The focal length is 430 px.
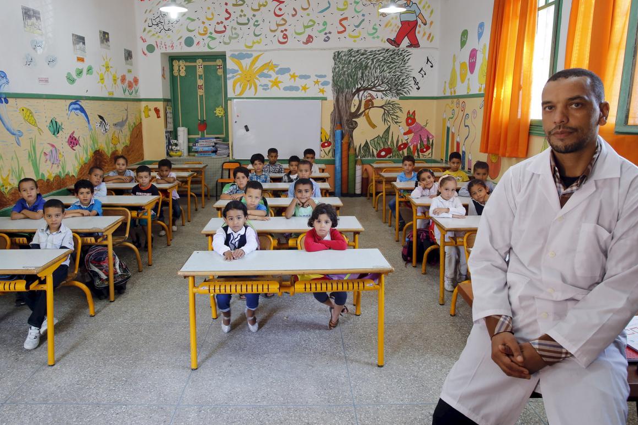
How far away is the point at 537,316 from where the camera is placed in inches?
54.2

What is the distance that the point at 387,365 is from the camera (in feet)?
8.60

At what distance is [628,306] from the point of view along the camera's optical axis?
1.26 metres

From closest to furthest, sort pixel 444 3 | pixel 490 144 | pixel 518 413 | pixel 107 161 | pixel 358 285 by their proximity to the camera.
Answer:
1. pixel 518 413
2. pixel 358 285
3. pixel 490 144
4. pixel 107 161
5. pixel 444 3

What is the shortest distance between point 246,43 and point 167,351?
6077mm

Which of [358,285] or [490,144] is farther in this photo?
[490,144]

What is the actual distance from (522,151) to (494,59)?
4.19ft

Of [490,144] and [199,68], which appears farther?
[199,68]

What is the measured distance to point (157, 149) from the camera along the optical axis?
7.63m

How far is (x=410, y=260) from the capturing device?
4490mm

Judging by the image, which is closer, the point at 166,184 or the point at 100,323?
the point at 100,323

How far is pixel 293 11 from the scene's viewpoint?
7.35 meters

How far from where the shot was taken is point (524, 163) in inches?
59.2

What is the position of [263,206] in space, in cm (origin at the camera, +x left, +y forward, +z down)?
(51, 388, -6)

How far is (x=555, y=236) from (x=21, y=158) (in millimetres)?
4693

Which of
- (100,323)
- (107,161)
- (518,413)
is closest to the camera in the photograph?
(518,413)

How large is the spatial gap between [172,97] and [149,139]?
0.98 meters

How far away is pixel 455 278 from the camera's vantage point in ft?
12.5

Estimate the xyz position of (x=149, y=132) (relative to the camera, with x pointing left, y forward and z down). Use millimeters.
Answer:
(3040, 7563, -1444)

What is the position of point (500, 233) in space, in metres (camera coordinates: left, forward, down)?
(-0.62, 1.50, 0.07)

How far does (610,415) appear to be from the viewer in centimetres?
122

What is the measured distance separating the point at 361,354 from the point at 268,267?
0.88 meters

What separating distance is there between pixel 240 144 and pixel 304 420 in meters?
6.26
